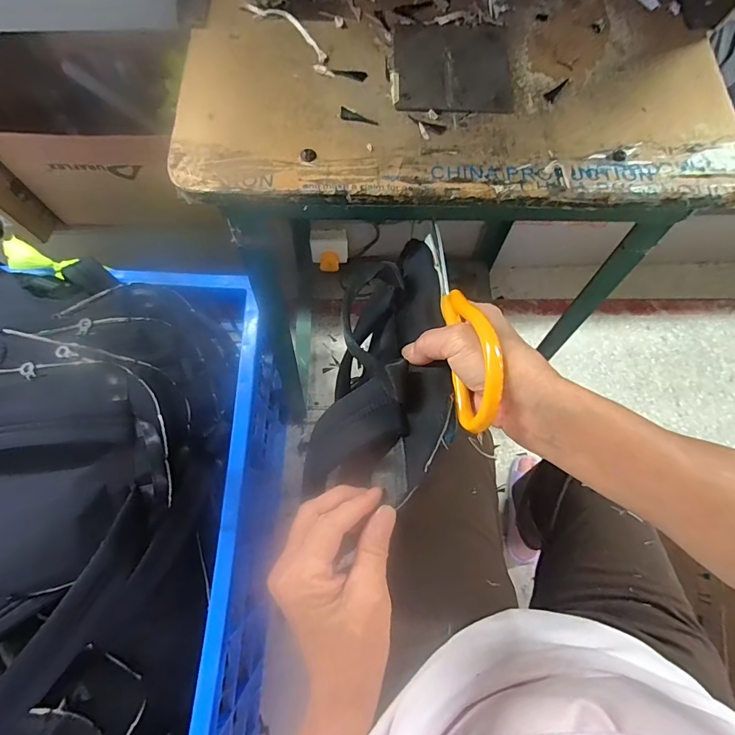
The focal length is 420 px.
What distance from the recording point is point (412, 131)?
0.35m

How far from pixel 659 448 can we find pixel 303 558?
208 mm

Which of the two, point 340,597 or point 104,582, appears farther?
point 104,582

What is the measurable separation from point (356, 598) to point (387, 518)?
0.05 metres

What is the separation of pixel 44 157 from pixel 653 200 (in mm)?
964

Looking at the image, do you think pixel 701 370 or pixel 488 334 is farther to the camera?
pixel 701 370

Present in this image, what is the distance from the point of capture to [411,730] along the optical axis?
342 millimetres

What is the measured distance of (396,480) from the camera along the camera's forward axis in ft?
0.89

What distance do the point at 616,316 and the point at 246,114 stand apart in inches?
44.41

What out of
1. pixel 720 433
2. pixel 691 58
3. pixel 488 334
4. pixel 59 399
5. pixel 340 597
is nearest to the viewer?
pixel 340 597

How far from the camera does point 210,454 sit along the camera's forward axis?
629 mm

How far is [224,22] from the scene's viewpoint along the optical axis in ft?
1.27

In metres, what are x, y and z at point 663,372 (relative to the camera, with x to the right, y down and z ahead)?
(0.785, 0.015, 1.114)

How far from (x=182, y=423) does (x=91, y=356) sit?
6.13 inches

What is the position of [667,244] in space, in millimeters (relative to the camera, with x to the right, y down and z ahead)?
(1116, -459, 1566)

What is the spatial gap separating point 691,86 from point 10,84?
1130 mm

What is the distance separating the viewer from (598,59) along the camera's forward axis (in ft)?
1.26

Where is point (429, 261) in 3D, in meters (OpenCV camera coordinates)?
(0.050, -0.085, 0.335)

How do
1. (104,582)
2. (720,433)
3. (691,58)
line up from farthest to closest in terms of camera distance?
(720,433), (104,582), (691,58)

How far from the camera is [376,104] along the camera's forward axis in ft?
1.19

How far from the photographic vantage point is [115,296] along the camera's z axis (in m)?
0.65

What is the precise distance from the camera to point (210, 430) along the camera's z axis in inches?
25.65

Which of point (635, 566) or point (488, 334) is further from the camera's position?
point (635, 566)
